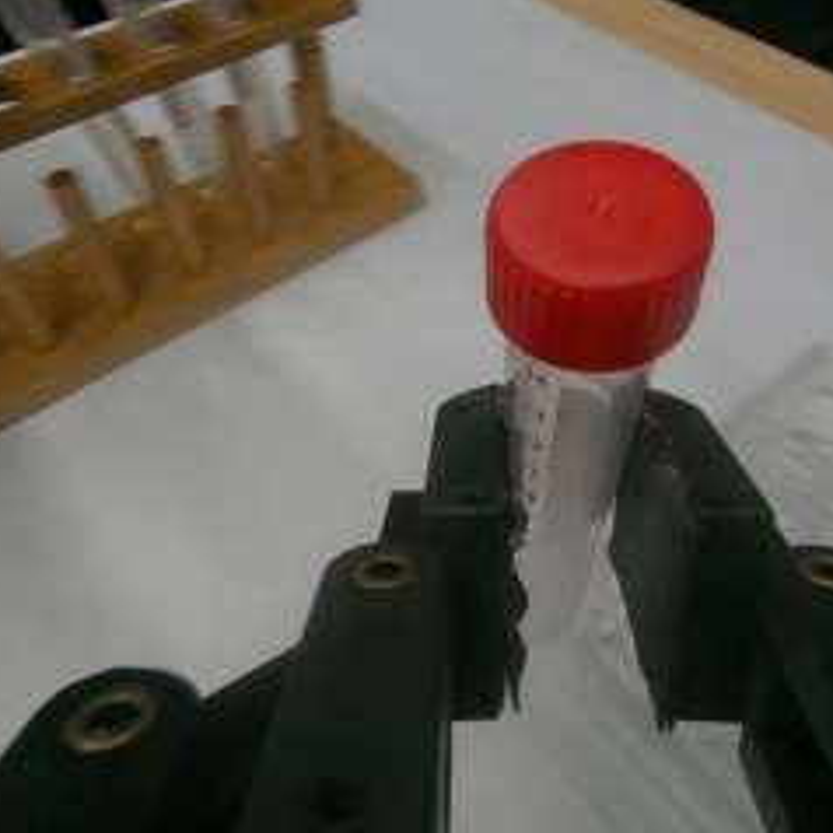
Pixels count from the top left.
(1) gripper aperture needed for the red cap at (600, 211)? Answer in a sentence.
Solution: Width-wise, the red cap at (600, 211) comes in at 16mm.
